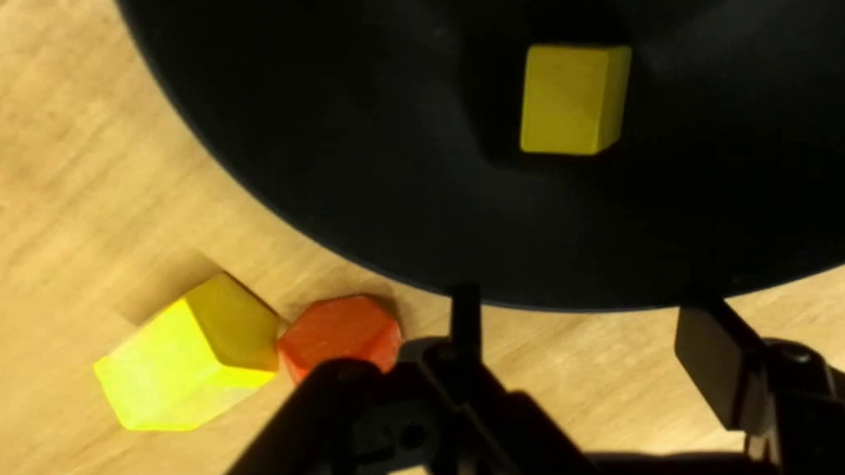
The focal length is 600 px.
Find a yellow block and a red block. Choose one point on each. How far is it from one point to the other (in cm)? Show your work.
Yellow block: pixel (188, 357), depth ≈ 18.0 cm
Red block: pixel (340, 337), depth ≈ 19.8 cm
Gap in the image plane ≈ 4.2 cm
Depth gap = 19.8 - 18.0 = 1.8 cm
Total distance = sqrt(gap in the image plane^2 + depth gap^2) = sqrt(4.2^2 + 1.8^2) = 4.6 cm
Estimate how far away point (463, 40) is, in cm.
16.3
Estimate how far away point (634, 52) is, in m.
0.164
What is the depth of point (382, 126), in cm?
16.3
